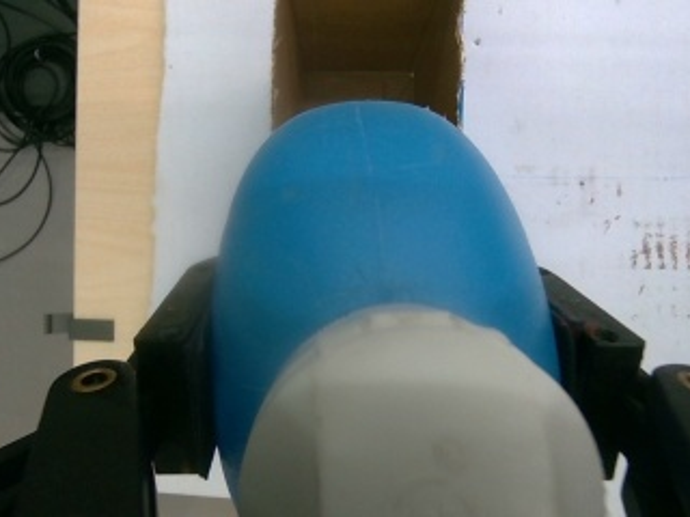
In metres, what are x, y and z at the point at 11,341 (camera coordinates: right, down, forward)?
(-0.844, 0.211, 1.132)

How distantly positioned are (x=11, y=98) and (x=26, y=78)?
5.9 centimetres

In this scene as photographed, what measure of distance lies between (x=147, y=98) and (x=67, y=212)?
864mm

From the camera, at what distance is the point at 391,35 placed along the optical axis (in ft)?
1.13

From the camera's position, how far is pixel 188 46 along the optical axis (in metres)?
0.41

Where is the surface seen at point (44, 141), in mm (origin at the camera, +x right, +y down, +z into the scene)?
(-740, -289, 1106)

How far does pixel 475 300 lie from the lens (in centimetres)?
7.5

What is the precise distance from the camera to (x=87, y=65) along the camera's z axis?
42.6cm

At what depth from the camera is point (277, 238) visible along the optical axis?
8.0 cm

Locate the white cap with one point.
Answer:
[417, 421]

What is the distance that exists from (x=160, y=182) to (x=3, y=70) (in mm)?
988

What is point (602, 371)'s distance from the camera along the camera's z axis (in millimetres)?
78

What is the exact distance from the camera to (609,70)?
0.41m

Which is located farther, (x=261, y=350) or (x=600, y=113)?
(x=600, y=113)

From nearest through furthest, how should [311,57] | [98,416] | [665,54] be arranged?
1. [98,416]
2. [311,57]
3. [665,54]

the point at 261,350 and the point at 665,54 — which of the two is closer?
the point at 261,350

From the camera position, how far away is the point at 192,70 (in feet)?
1.36

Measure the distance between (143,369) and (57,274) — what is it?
4.136 ft
